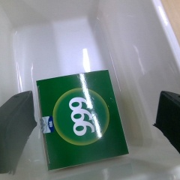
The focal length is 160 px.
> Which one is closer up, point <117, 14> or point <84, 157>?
point <84, 157>
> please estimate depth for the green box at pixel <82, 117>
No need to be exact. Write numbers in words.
fifteen centimetres
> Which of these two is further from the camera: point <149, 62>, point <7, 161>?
point <149, 62>
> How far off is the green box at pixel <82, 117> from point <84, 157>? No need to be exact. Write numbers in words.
four centimetres
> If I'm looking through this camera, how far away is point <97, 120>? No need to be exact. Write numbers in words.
fifteen centimetres
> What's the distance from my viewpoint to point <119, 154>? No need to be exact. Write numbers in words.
fifteen centimetres
